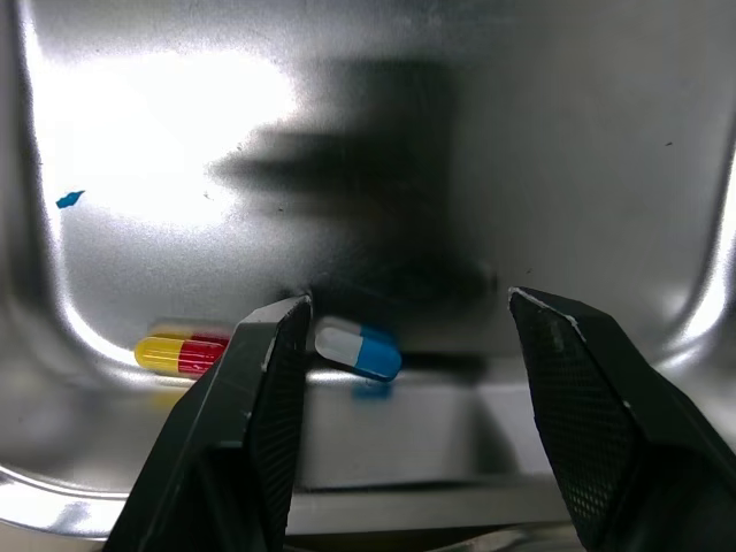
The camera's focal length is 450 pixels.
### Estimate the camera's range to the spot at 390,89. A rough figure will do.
About 4 in.

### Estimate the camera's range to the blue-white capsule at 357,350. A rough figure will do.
About 4 in.

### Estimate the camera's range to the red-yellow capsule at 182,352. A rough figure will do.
About 4 in.

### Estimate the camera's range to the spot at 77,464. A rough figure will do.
About 4 in.

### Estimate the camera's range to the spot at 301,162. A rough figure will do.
About 4 in.

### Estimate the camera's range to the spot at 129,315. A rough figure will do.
About 4 in.

